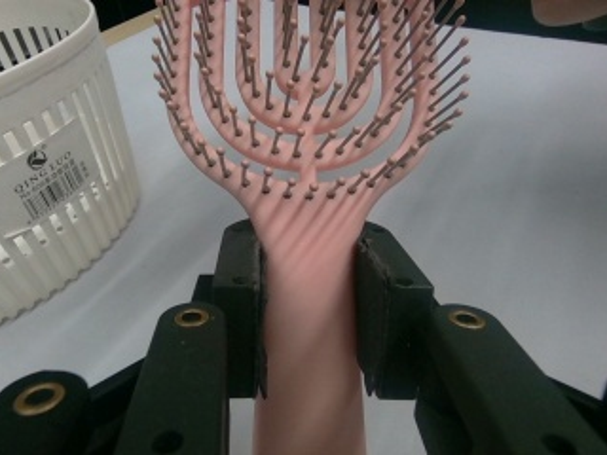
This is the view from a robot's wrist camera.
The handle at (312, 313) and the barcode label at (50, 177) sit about 129 millimeters from each other.
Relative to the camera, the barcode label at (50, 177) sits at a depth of 157 millimeters.
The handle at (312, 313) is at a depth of 89 millimeters.
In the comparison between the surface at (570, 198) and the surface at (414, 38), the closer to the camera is the surface at (414, 38).
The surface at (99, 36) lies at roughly 174 millimeters from the camera.
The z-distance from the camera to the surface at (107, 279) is 198 millimeters.
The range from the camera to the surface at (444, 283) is 203 millimeters.
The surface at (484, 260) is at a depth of 214 millimeters.
